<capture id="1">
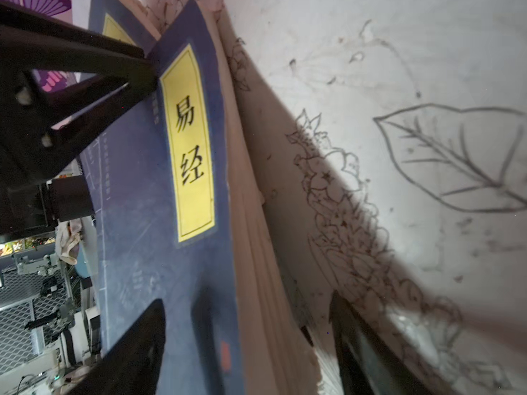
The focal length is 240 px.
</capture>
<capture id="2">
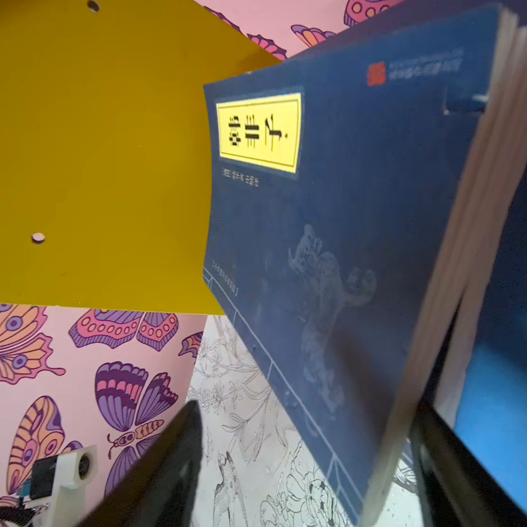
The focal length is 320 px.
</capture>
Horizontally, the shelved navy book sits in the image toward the right.
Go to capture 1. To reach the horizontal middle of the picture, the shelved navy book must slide right.
